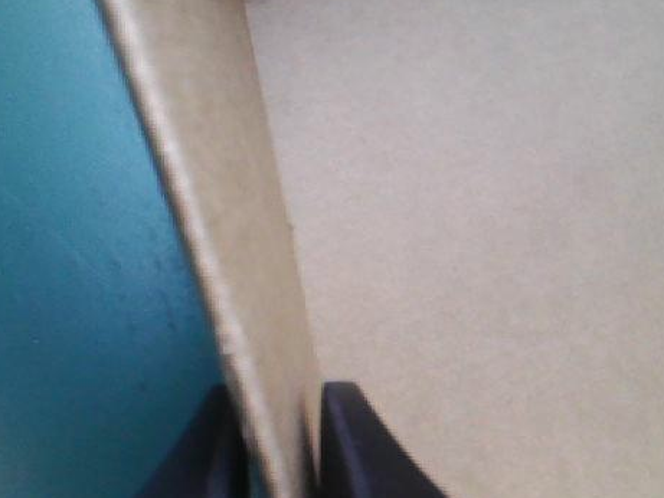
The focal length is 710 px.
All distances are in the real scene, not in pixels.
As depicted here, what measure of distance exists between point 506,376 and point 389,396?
0.03 metres

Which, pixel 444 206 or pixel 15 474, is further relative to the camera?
pixel 15 474

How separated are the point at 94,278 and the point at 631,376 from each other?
7.77 inches

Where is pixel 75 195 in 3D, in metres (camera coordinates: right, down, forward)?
(-0.106, -0.022, 0.287)

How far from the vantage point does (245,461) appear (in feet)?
0.34

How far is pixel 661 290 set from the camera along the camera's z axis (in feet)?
0.69

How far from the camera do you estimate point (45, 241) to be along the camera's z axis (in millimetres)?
283

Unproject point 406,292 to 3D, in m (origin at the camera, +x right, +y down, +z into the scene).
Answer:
(0.021, 0.012, 0.202)

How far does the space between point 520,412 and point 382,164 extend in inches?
3.19

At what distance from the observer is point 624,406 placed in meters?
0.21

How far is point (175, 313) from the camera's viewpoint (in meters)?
0.29

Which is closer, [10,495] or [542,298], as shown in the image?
[542,298]

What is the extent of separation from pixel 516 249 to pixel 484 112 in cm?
3.9

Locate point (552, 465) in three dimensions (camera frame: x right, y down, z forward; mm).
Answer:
(63, 63, 212)

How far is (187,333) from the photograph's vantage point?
0.29 m

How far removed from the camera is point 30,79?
0.951 feet

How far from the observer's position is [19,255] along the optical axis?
0.28 metres

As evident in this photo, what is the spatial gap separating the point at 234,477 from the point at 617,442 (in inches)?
6.16

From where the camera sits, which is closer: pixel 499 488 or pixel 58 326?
pixel 499 488

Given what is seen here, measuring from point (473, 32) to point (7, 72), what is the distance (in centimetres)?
19.5

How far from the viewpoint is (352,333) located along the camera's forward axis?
0.657ft
